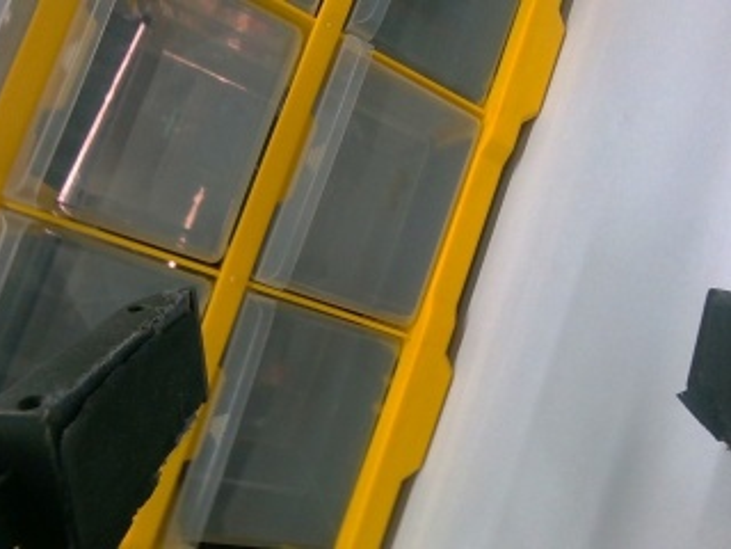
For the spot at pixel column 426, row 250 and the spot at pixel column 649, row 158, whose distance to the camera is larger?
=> spot at pixel column 426, row 250
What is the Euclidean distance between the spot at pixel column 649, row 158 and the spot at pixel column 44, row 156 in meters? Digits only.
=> 0.228
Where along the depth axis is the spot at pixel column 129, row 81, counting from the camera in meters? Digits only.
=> 0.207
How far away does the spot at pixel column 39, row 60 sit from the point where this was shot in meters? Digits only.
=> 0.195
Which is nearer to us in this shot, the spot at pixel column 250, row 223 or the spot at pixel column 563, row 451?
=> spot at pixel column 563, row 451
